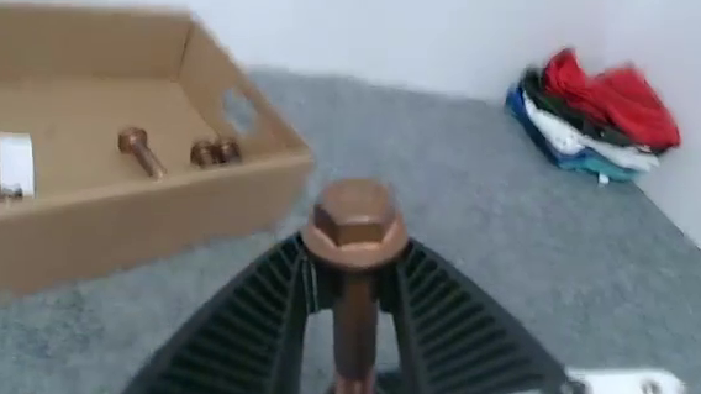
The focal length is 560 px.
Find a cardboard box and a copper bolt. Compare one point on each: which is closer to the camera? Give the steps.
Cardboard box: pixel (82, 73), depth ≈ 43.1 cm
Copper bolt: pixel (133, 143), depth ≈ 38.5 cm
Comparison: 38.5 < 43.1
Closer to the camera: copper bolt
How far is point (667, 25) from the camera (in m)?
0.742
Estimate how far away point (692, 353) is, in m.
0.513
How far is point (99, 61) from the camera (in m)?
0.434
